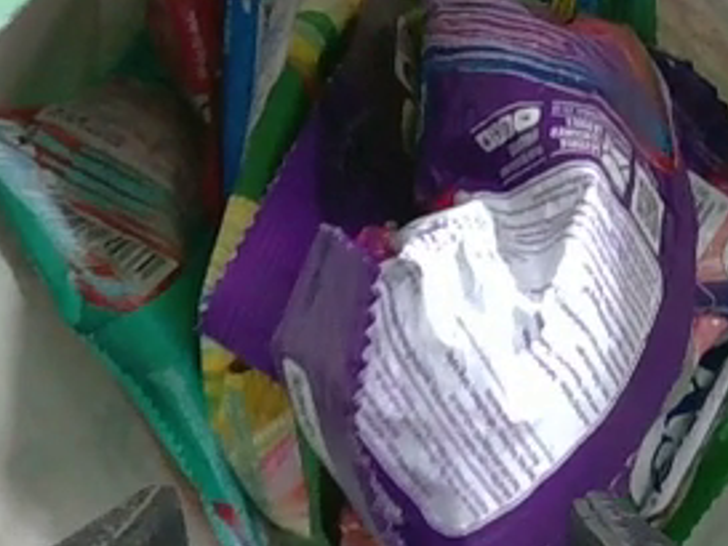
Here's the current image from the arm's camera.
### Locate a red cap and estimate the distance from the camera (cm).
I don't see the red cap anywhere in the frame.

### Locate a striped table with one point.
I can't see the striped table here.

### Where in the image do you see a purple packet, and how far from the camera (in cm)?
(513, 326), 17.9 cm

